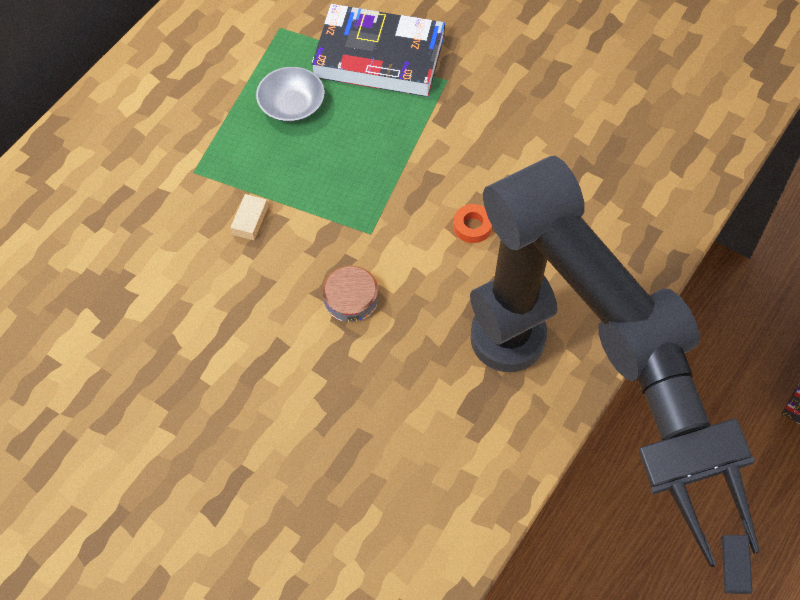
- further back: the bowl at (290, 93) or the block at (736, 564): The bowl
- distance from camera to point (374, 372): 1.82 m
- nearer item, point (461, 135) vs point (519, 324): Point (519, 324)
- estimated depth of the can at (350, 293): 1.84 m
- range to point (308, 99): 2.06 m
